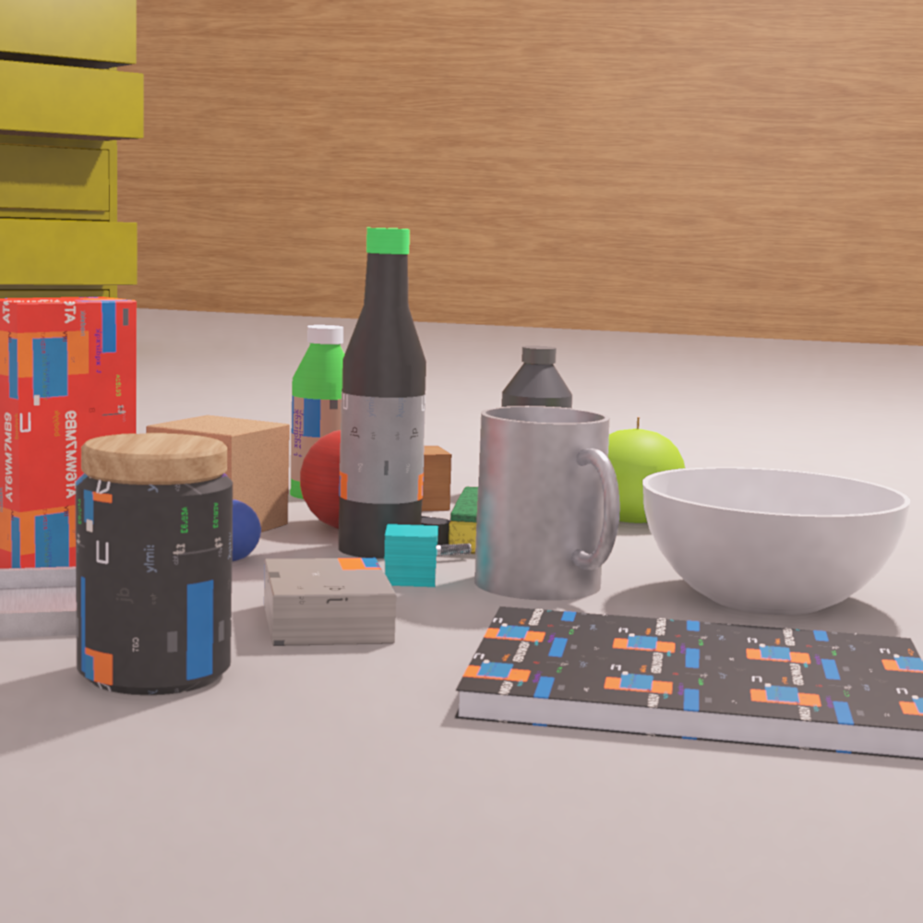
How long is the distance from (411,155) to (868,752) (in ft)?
9.15

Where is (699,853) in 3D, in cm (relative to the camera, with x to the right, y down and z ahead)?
(9.2, 15.2, 57.0)

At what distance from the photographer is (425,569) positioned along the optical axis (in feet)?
3.15

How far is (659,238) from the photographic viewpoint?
3.27 metres

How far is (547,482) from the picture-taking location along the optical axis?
0.93 meters

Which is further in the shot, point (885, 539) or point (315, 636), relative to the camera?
point (885, 539)

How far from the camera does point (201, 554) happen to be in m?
0.72

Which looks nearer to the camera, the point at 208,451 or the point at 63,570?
the point at 208,451

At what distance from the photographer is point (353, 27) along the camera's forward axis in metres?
3.30

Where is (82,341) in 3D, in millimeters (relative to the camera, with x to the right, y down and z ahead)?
(-246, -78, 950)

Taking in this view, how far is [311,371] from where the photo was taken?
1.23m

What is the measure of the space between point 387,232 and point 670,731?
45.4cm

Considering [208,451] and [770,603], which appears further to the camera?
[770,603]

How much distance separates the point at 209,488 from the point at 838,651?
350mm

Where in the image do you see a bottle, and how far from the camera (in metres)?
(381, 405), 1.020 metres

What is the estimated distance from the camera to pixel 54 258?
7.046 feet

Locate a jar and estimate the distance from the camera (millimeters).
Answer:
[153,563], 714 millimeters

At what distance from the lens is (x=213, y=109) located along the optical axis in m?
3.39

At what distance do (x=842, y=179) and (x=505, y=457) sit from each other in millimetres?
2462
